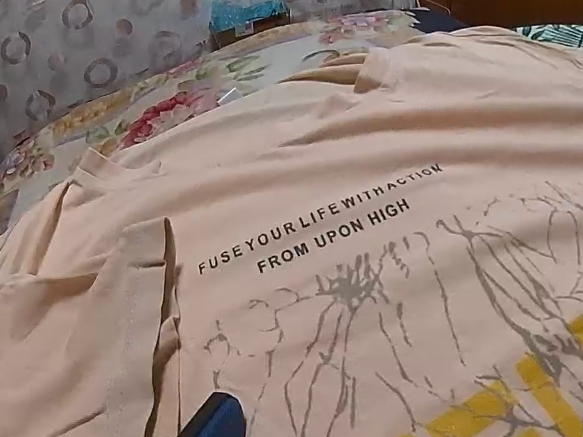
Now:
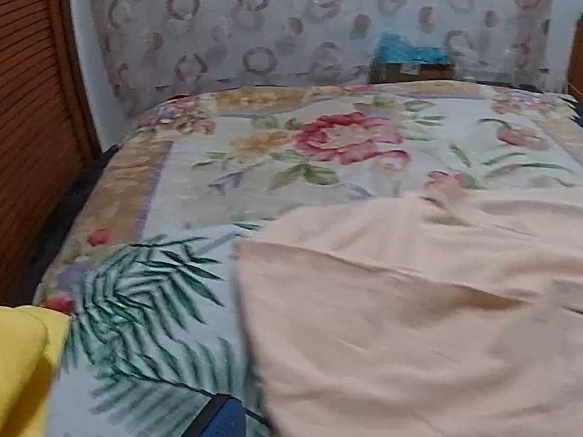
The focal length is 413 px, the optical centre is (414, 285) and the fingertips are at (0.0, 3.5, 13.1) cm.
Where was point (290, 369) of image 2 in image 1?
out of view
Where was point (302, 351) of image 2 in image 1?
out of view
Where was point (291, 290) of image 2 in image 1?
out of view
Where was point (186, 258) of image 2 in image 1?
out of view
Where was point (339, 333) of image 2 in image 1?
out of view
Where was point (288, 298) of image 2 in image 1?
out of view
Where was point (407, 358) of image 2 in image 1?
[10, 379]
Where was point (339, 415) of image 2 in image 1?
out of view
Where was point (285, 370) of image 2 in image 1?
out of view
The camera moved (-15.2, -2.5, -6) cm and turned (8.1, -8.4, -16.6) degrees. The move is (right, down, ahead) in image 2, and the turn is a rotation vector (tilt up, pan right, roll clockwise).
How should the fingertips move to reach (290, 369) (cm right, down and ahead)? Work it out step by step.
Same point in image 1: out of view, so can't triangulate
Depth ≈ 16.8 cm
Right of the camera ≈ -5.3 cm
Down from the camera ≈ 3.6 cm
Offset = (right, down, depth) - fingertips = (-5.3, 3.6, 16.8) - (0.0, 3.5, 13.1) = (-5.3, 0.1, 3.7) cm
Is that point where the fingertips would close? no
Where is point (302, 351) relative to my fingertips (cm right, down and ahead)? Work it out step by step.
Same point in image 1: out of view, so can't triangulate
Depth ≈ 17.7 cm
Right of the camera ≈ -5.0 cm
Down from the camera ≈ 2.9 cm
Offset = (right, down, depth) - fingertips = (-5.0, 2.9, 17.7) - (0.0, 3.5, 13.1) = (-5.0, -0.6, 4.6) cm
Is that point where the fingertips would close? no
